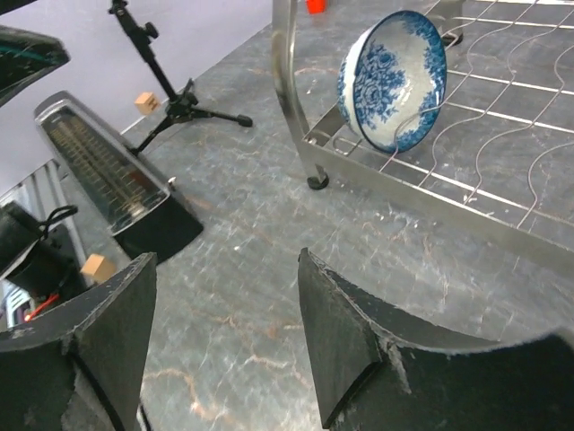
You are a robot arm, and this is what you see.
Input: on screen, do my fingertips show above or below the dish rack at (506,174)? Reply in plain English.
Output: In the camera image, the fingertips are below the dish rack at (506,174).
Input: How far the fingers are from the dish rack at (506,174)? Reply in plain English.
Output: Right now, the dish rack at (506,174) is 32.3 cm from the gripper tips.
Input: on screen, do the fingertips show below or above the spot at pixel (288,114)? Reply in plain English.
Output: The fingertips appear below the spot at pixel (288,114) in the photo.
